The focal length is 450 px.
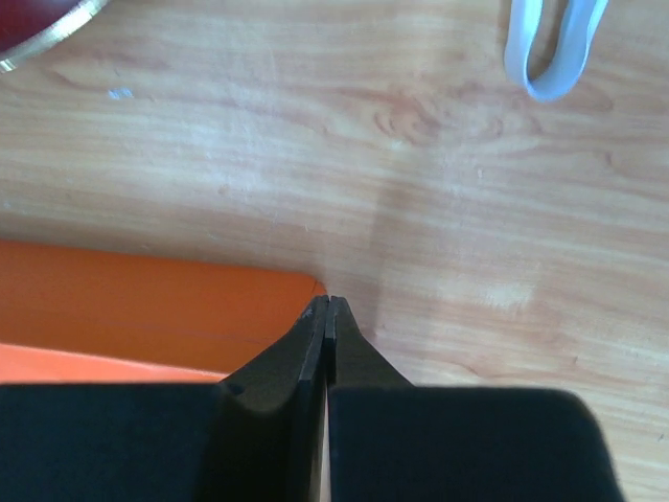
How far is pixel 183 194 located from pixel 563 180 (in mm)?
152

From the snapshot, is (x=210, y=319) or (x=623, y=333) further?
(x=623, y=333)

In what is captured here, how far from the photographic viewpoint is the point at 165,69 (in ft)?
0.549

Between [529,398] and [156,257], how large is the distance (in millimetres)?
197

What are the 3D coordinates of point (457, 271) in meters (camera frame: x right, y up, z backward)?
(0.053, -0.009, -0.191)

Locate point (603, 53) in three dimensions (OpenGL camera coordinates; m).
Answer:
(0.091, 0.066, -0.147)

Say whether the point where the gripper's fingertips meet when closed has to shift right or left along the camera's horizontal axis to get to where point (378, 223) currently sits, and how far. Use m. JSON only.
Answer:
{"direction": "right", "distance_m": 0.020}

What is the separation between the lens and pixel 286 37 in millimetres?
157

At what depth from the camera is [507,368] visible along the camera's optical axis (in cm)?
21.1

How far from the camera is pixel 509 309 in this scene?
196 millimetres

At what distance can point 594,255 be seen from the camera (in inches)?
7.08

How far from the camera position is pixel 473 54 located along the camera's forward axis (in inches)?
5.98

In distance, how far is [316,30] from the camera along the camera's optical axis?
15.5cm

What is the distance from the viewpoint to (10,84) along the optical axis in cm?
17.7

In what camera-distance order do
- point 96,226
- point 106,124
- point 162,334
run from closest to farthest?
point 162,334, point 106,124, point 96,226

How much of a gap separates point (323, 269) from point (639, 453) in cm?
19.1

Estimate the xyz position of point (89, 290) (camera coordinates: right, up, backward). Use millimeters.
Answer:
(-96, -15, -179)

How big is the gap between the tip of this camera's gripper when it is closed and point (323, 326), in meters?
0.035

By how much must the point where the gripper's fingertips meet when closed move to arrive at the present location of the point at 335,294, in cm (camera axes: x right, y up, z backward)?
(0.2, -0.1, -5.5)

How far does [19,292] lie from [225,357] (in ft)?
0.299

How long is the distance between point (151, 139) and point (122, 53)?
32 millimetres

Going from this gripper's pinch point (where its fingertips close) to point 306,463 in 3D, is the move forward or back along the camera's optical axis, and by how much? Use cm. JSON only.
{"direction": "back", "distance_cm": 9.6}

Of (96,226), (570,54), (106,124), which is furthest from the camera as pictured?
(96,226)

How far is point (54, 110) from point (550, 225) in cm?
20.2

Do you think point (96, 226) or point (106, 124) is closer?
point (106, 124)

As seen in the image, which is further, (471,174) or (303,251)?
(303,251)

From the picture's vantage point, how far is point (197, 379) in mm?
143
